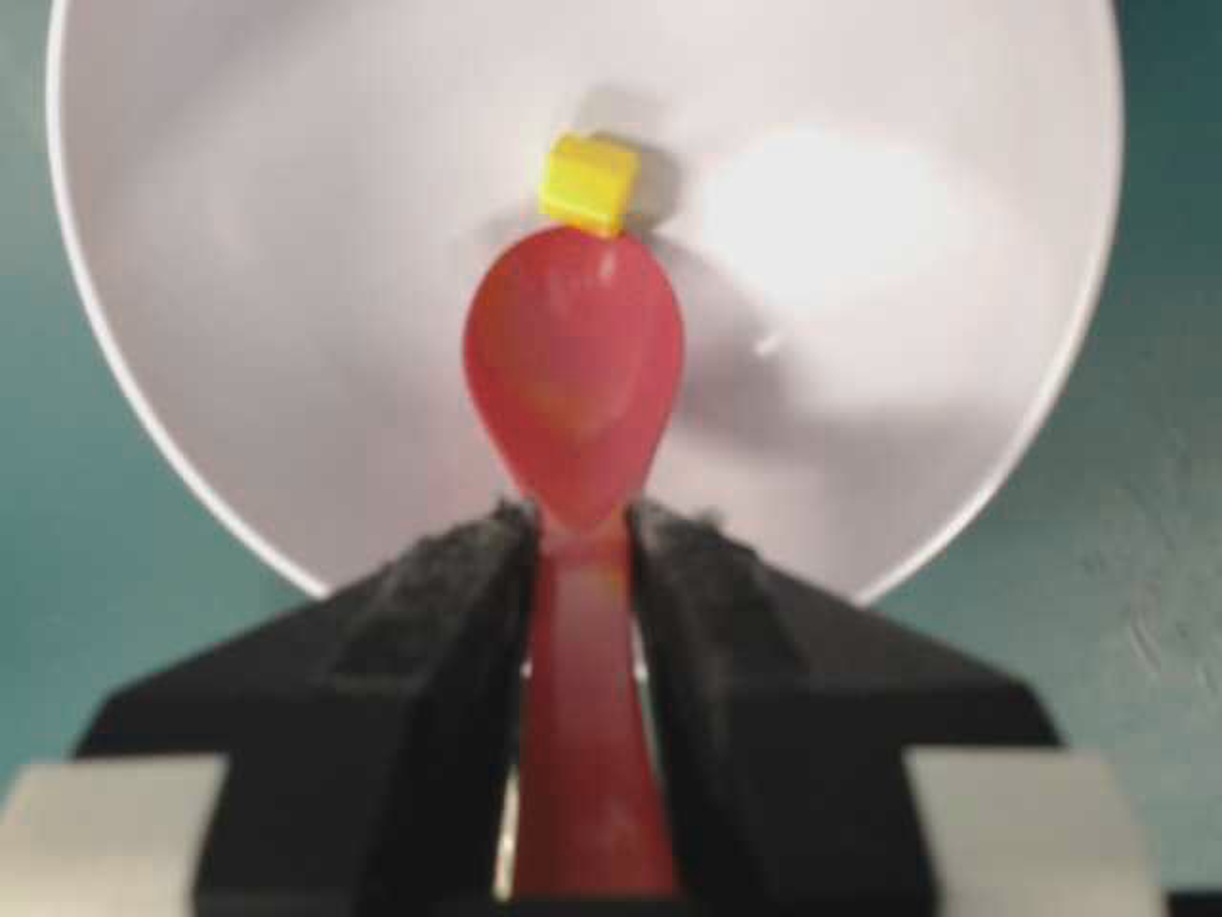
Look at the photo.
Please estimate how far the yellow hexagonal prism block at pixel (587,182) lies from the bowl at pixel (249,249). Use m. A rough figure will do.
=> 0.06 meters
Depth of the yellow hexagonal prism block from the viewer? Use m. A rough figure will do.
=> 0.21 meters
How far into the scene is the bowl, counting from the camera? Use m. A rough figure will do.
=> 0.21 meters
